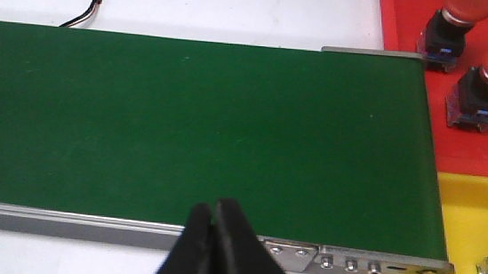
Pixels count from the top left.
Operator: How far left/right must the TCP travel to sit in line with the red button seen at (468, 3)? Measure in cm. Answer in JSON. Use signs: + is right.
Robot: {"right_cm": 19.9}
Operator: Let me know the depth of the red button seen at (468, 3). Measure in cm. Answer in JSON.
Robot: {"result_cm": 34.1}
